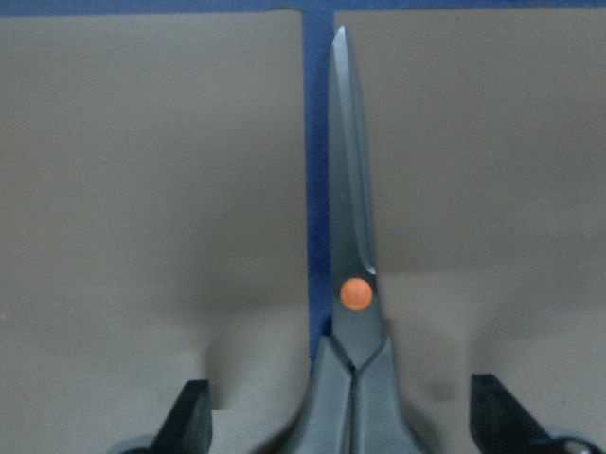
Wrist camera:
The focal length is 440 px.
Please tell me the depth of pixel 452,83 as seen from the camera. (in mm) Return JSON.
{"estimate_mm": 139}
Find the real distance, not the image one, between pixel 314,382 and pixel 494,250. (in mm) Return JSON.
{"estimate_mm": 74}
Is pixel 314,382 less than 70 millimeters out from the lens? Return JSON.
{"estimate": false}
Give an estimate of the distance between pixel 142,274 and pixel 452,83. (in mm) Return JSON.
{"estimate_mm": 117}
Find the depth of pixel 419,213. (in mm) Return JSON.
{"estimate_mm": 144}
